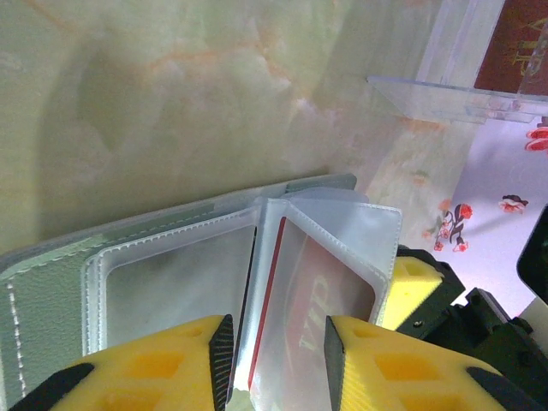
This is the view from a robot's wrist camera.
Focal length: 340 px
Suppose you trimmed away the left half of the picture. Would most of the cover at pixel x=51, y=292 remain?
no
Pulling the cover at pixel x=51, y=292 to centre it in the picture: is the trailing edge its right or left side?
left
